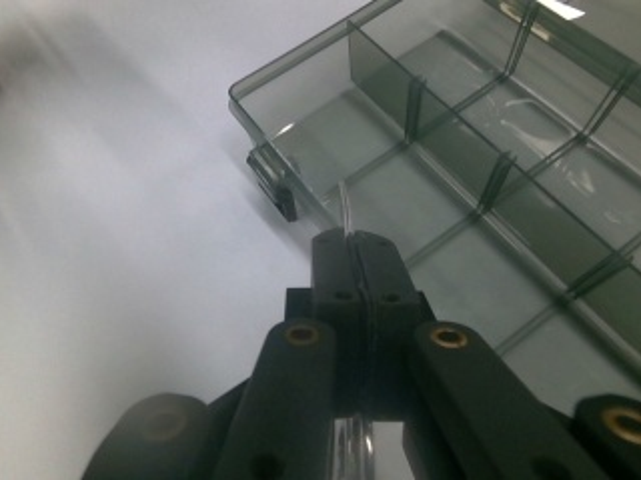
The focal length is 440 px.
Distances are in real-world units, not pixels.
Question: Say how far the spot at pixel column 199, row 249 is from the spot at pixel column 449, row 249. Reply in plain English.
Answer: The 3D distance between the spot at pixel column 199, row 249 and the spot at pixel column 449, row 249 comes to 11.3 cm.

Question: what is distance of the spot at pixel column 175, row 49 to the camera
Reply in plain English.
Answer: The spot at pixel column 175, row 49 has a depth from the camera of 25.9 cm.

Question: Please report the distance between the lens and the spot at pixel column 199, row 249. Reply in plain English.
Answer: Along the camera's viewing axis, the spot at pixel column 199, row 249 is 20.3 cm out.

